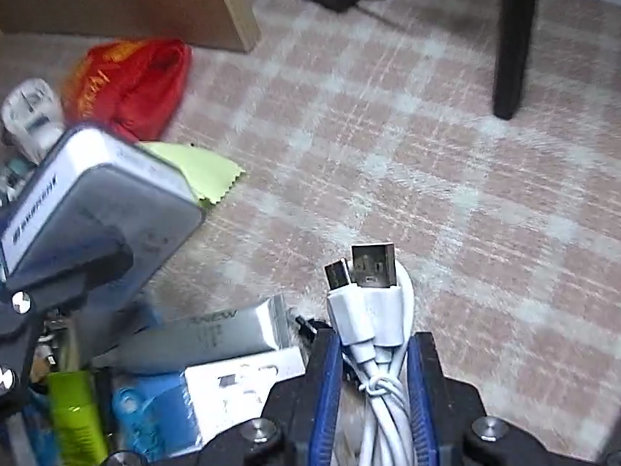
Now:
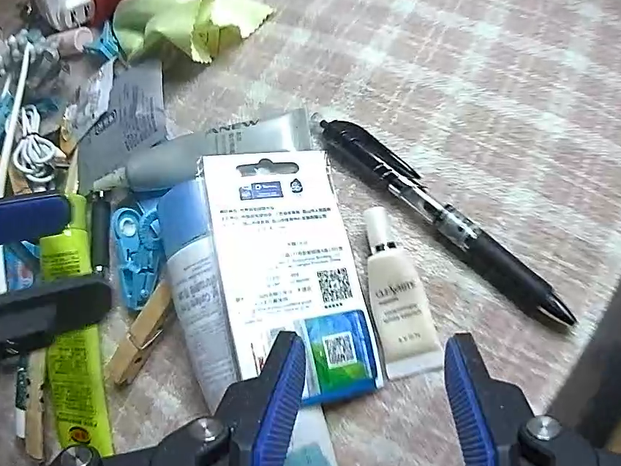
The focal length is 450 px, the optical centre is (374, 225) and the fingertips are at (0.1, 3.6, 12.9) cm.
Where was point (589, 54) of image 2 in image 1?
[577, 216]
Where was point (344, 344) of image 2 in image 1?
out of view
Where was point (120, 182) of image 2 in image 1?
[115, 364]
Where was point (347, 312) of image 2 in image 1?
out of view
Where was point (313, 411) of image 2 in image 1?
out of view
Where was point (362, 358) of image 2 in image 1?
out of view
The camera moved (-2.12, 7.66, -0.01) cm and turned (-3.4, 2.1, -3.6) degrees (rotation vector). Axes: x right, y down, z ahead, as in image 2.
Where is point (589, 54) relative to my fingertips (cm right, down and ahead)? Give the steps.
In image 1: (577, 216)
Lens distortion: too large to triangulate
Depth by eye ≈ 19.6 cm
Right of the camera ≈ 10.8 cm
Down from the camera ≈ -8.6 cm
Offset = (right, down, depth) - fingertips = (10.8, -8.6, 19.6) - (0.1, 3.6, 12.9) = (10.7, -12.2, 6.7) cm
Between the fingers? no
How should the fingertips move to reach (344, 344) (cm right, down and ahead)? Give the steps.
In image 1: out of view, so can't triangulate
Depth by eye ≈ 16.9 cm
Right of the camera ≈ -1.2 cm
Down from the camera ≈ 4.6 cm
Offset = (right, down, depth) - fingertips = (-1.2, 4.6, 16.9) - (0.1, 3.6, 12.9) = (-1.3, 1.0, 4.0) cm
Between the fingers? no
